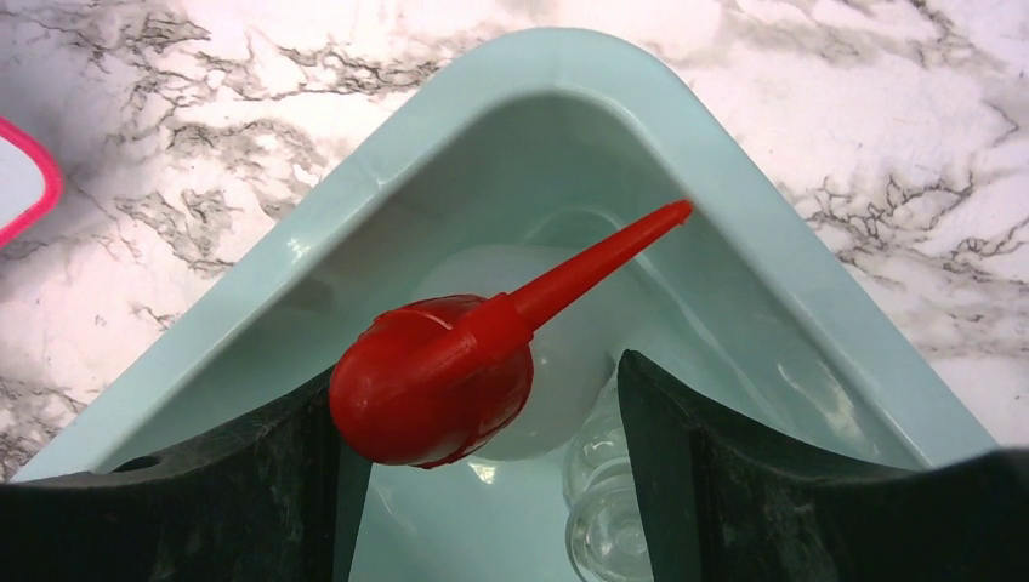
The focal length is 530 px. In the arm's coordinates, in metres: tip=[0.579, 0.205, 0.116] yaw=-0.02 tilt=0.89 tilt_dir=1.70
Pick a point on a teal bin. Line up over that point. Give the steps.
Teal bin: at (365, 182)
Where the gripper would land: (498, 360)
Gap right in the picture ≈ -0.012 m
Gap up in the picture ≈ 0.040 m
Picture right, in the arm's axes = (cos(yaw), sin(yaw)) = (cos(-0.02), sin(-0.02)) = (1.000, -0.020)
Picture up, in the arm's axes = (-sin(yaw), cos(yaw)) = (0.020, 1.000)
Move = gap right · picture right + gap up · picture up = -0.012 · (1.000, -0.020) + 0.040 · (0.020, 1.000) = (-0.011, 0.040) m
New position = tip + move = (0.579, 0.205) + (-0.011, 0.040) = (0.568, 0.245) m
Length of the move = √((-0.011)² + 0.040²) = 0.041 m
Already lined up (within 0.02 m)? 0.041 ≥ 0.02, so no
